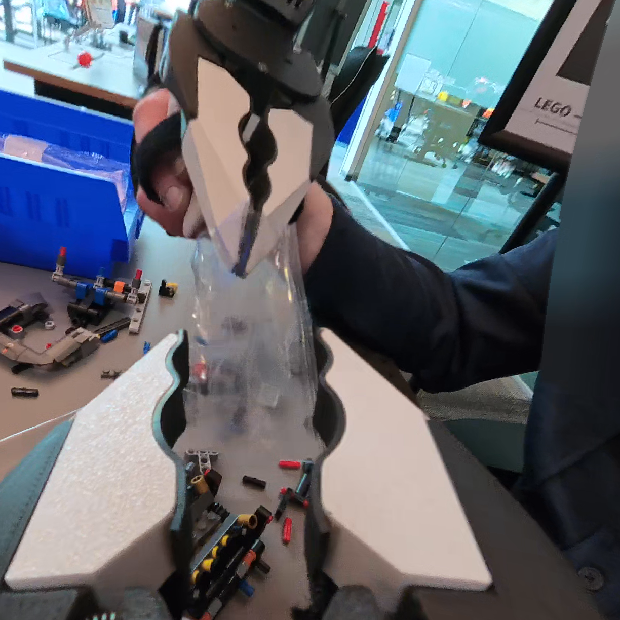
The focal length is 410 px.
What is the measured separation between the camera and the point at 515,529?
0.228ft

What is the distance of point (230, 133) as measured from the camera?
0.183m

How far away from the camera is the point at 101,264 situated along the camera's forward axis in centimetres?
37.9

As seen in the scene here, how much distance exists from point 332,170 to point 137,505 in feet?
15.877

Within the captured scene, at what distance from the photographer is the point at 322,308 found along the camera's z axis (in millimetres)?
401

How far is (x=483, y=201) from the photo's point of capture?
4.531m

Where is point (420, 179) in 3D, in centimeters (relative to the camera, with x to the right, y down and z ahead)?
(109.1, -129.3, 473.0)

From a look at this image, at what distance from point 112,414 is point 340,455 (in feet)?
0.170

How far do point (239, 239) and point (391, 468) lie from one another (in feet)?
0.358

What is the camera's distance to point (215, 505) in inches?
8.29

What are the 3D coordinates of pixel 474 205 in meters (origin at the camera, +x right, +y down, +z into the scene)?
(1.564, -0.967, 4.516)

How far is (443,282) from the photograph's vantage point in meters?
0.443

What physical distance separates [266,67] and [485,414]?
1.869 meters

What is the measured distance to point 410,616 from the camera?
0.185 feet

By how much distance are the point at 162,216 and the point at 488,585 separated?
0.805ft

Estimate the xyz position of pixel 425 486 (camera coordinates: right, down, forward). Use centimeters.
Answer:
(2.1, 3.3, 7.6)

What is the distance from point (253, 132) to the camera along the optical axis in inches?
8.27
